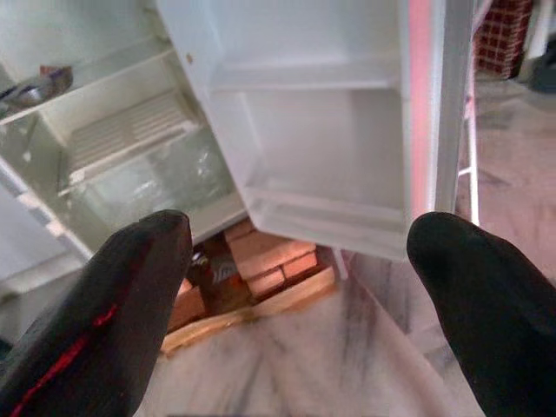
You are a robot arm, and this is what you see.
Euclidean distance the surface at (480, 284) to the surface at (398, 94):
40.3 cm
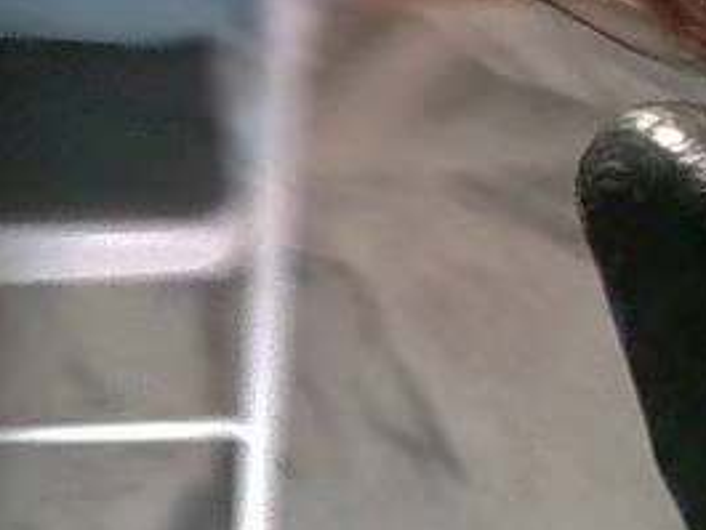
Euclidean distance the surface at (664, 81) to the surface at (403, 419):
61.0 cm
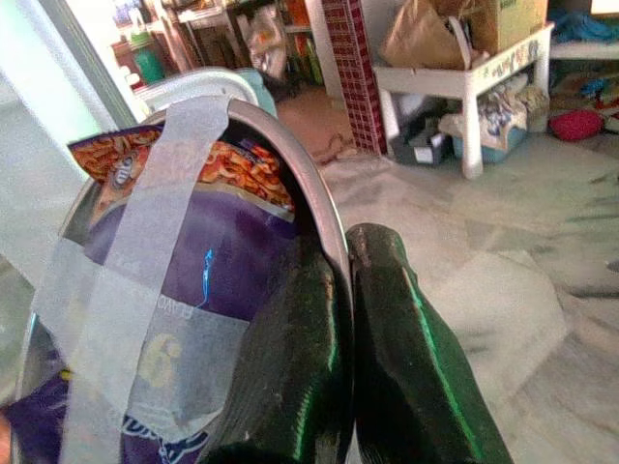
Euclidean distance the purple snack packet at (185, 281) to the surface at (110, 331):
2.8 cm
